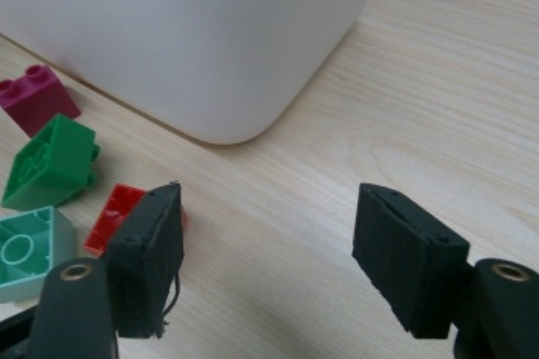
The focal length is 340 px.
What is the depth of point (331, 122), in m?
0.192
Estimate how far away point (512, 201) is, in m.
0.164
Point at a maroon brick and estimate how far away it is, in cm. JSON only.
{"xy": [34, 96], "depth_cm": 17.6}
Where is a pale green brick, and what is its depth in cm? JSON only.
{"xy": [17, 251], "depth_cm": 14.2}
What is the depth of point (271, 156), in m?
0.182
